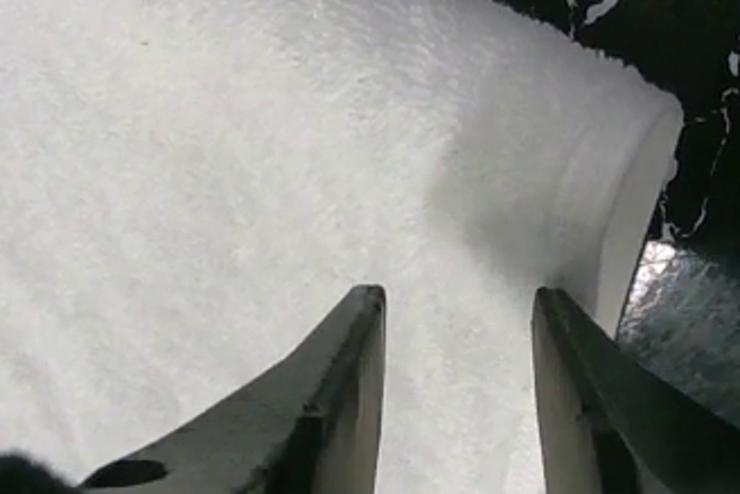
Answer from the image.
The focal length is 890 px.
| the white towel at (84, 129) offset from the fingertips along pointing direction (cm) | 6 |
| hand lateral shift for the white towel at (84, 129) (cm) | left: 9 |
